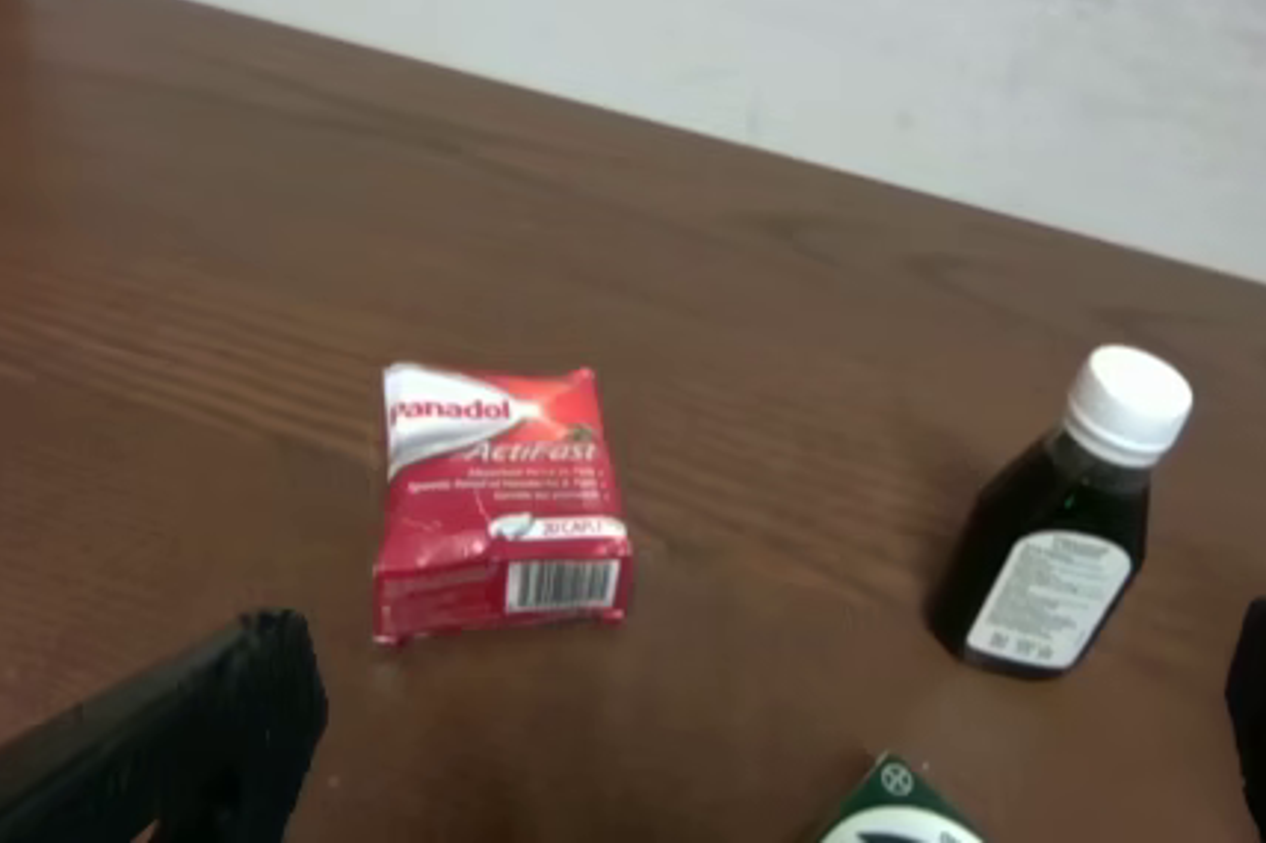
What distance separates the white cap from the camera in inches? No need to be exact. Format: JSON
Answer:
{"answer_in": 10}
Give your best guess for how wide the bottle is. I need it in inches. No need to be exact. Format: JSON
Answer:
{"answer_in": 2}
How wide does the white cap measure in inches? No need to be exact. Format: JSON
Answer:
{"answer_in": 1}
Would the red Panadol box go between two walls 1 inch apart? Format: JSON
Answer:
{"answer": false}
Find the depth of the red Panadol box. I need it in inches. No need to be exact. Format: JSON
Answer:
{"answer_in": 10}
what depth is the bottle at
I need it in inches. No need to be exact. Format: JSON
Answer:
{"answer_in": 11}
